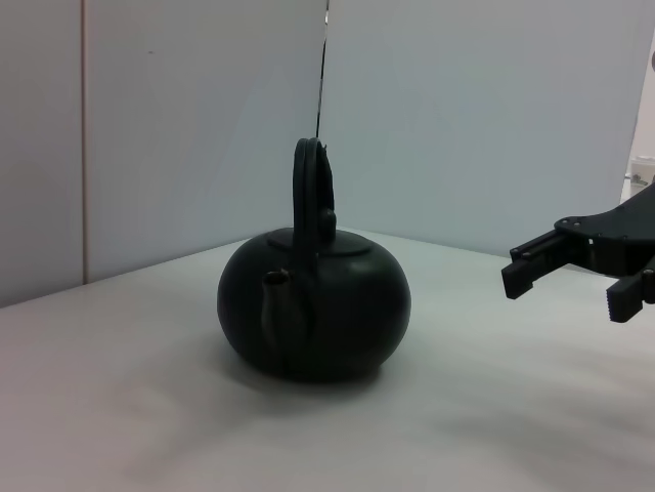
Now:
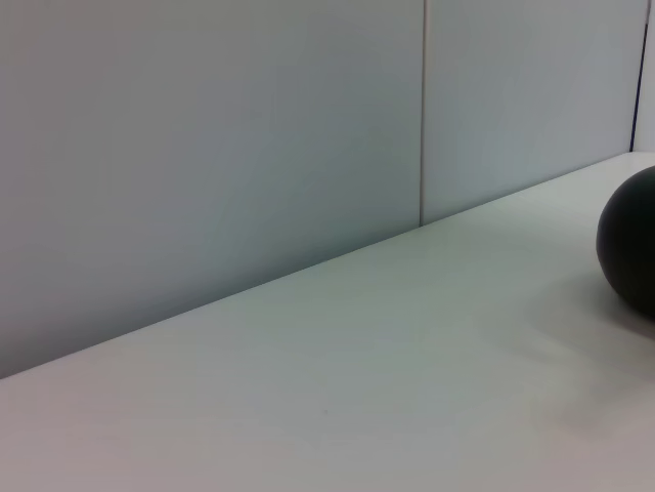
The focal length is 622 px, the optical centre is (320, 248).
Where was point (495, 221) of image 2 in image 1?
[160, 282]
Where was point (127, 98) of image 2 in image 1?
out of view
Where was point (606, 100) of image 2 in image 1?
[281, 175]
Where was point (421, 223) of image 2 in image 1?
[84, 282]
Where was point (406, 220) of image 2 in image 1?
[68, 279]
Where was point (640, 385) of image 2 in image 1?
[225, 435]
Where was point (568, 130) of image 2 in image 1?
[245, 199]
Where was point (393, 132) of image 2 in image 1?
[44, 188]
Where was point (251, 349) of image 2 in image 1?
out of view
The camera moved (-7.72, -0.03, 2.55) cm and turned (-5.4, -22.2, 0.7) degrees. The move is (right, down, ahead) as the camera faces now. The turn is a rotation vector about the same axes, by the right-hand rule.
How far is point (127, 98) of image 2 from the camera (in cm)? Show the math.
Match in image 1: out of view, so can't triangulate
Depth ≈ 37.8 cm
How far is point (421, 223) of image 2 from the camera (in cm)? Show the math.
Match in image 1: (84, 282)
Lens distortion: small
Without the rotation = (84, 282) rotated by (5.4, 22.2, -0.7) degrees = (336, 224)
Shift in x = 336 - 421 = -85 px
Pixels from centre = 336 - 320 = 16 px
Depth = (focal length × move right - pixels from centre × move ahead) / shift = (622 × (-7.72) - 16 × 2.55) / (-85) = (-4801.84 - 40.8) / (-85) = -4842.64 / (-85) = 57.0 cm
